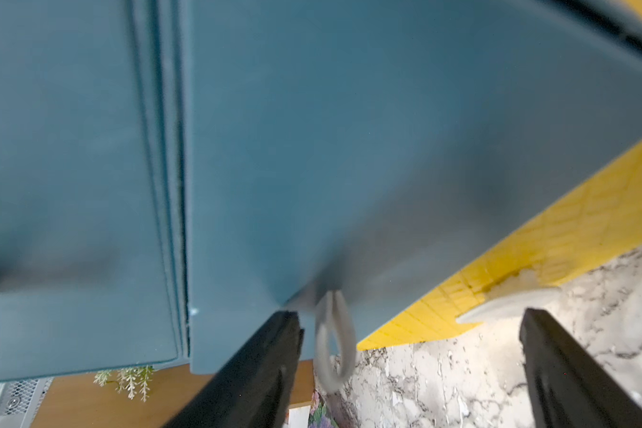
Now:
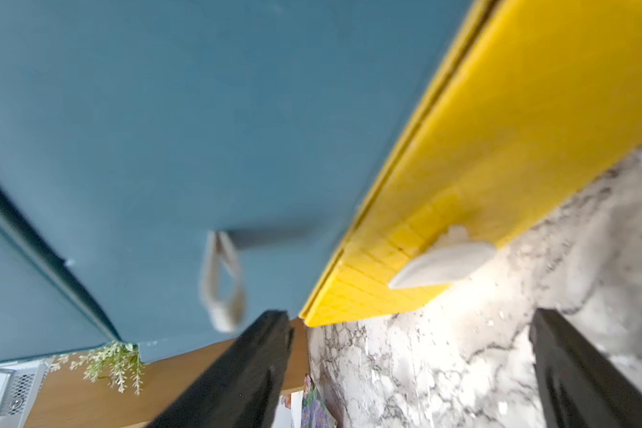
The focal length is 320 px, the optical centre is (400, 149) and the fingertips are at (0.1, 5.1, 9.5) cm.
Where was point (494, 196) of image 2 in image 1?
[571, 247]
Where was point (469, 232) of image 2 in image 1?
[537, 275]
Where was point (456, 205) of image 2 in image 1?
[538, 254]
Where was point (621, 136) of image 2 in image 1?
out of view
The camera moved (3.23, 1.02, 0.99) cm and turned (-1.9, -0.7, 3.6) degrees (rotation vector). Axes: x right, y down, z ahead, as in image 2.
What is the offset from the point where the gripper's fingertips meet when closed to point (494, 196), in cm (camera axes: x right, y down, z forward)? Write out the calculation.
Same point in image 1: (571, 247)
Lens distortion: small
Corrected for the turn = (571, 247) rotated by (1.9, 0.7, -3.6) degrees = (580, 225)
Disparity in x = 580 - 494 = 86 px
Pixels from centre = 580 - 400 = 180 px
Depth = (focal length · move right - pixels from centre · move ahead) / disparity = (320 · 3.23 - 180 · 0.99) / 86 = (1033.6 - 178.2) / 86 = 855.4 / 86 = 9.9 cm
Right of the camera = (x - centre x) · depth / focal length = (494 - 400) · 9.9 / 320 = 2.9 cm
Down from the camera = (y - centre y) · depth / focal length = (196 - 149) · 9.9 / 320 = 1.5 cm
Offset = (right, down, depth) - fingertips = (2.9, 1.5, 9.9) - (0.1, 5.1, 9.5) = (2.8, -3.6, 0.4) cm
Between the fingers? no
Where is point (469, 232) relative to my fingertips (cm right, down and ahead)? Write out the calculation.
Same point in image 1: (537, 275)
Lens distortion: small
Corrected for the turn = (537, 275) rotated by (1.9, 0.7, -3.6) degrees = (547, 255)
Disparity in x = 547 - 469 = 78 px
Pixels from centre = 547 - 400 = 147 px
Depth = (focal length · move right - pixels from centre · move ahead) / disparity = (320 · 3.23 - 147 · 0.99) / 78 = (1033.6 - 145.53) / 78 = 888.07 / 78 = 11.4 cm
Right of the camera ≈ 2.4 cm
Down from the camera ≈ 2.7 cm
Offset = (right, down, depth) - fingertips = (2.4, 2.7, 11.4) - (0.1, 5.1, 9.5) = (2.3, -2.4, 1.9) cm
Between the fingers? no
